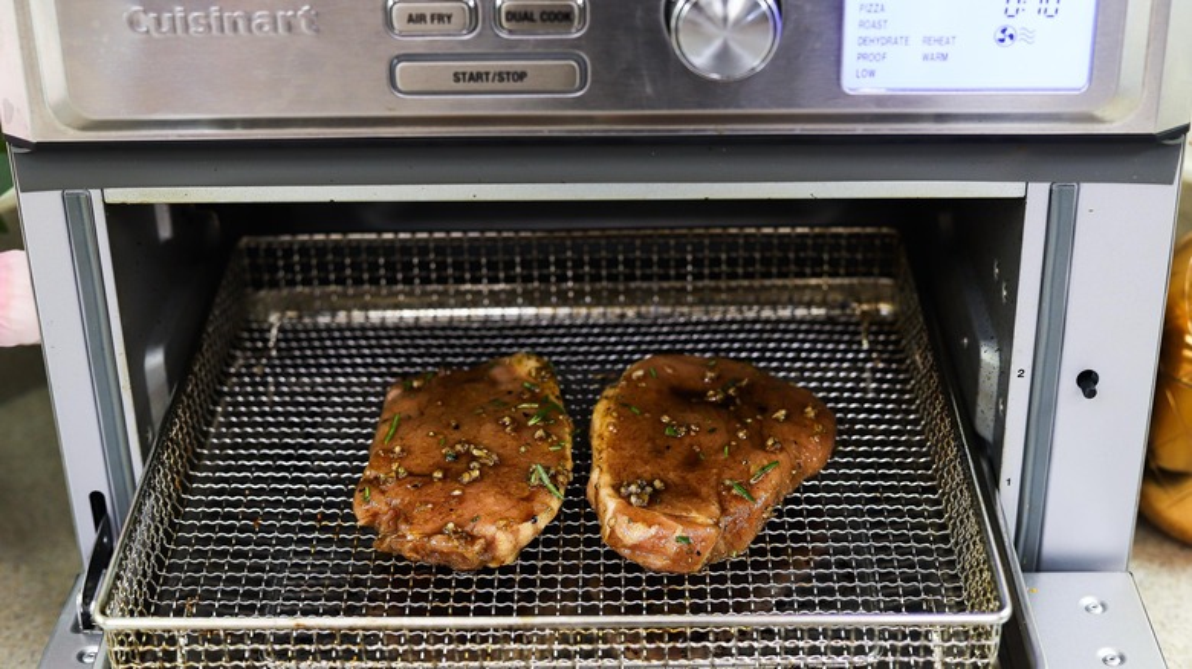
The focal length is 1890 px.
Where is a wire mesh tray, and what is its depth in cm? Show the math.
Position in the image: (569, 594)
Opposite edges: (147, 472), (966, 454)
Size in pixels = sqrt((966 - 147)**2 + (472 - 454)**2) = 819 px
Actual size ~ 28.5 cm
Distance = focal length * actual size / size in pixels = 1890 * 28.5 / 819 = 65.8 cm
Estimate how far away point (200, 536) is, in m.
0.64
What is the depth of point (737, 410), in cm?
66.2
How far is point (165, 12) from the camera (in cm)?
54.3
